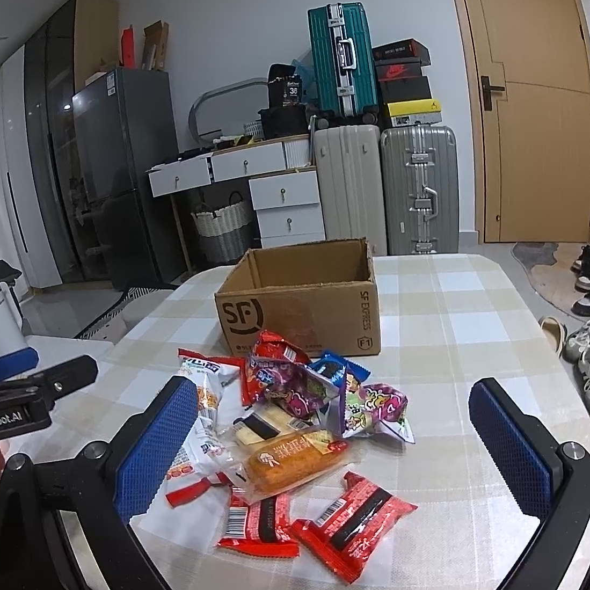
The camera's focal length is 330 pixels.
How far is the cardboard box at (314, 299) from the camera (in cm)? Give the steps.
Real span ~ 19.8 cm
Edges: (215, 306), (378, 296)
Span in pixels = sqrt((378 - 215)**2 + (306 - 296)**2) = 163 px
Distance = focal length * real span / span in pixels = 330 * 19.8 / 163 = 40.1 cm
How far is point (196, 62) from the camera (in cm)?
163.3
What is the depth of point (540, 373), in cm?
32.2
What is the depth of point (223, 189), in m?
1.919
